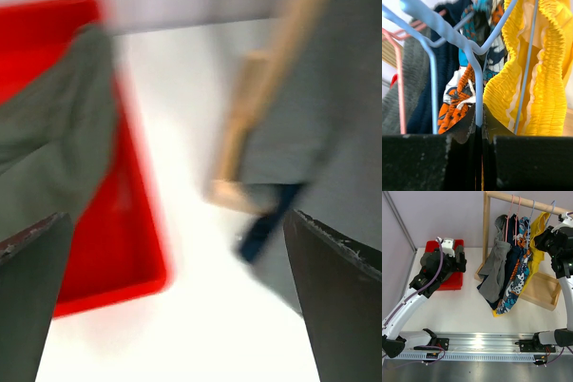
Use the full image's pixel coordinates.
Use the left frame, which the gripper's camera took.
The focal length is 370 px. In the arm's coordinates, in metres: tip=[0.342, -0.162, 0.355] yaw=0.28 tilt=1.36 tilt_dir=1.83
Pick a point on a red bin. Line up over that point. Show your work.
Red bin: at (130, 260)
Going straight down, the gripper lands at: (162, 317)
Gap right in the picture ≈ -0.042 m
Gap up in the picture ≈ 0.068 m
Picture right, in the arm's axes = (cos(yaw), sin(yaw)) = (cos(0.28), sin(0.28)) = (0.961, 0.276)
Picture up, in the arm's axes = (-sin(yaw), cos(yaw)) = (-0.276, 0.961)
Move = gap right × picture right + gap up × picture up = -0.042 × (0.961, 0.276) + 0.068 × (-0.276, 0.961) = (-0.059, 0.054) m
Goal = tip + move = (0.342, -0.162) + (-0.059, 0.054) = (0.283, -0.108) m
Distance to move = √((-0.059)² + 0.054²) = 0.080 m
Lined up already (within 0.02 m)? 0.080 ≥ 0.02, so no
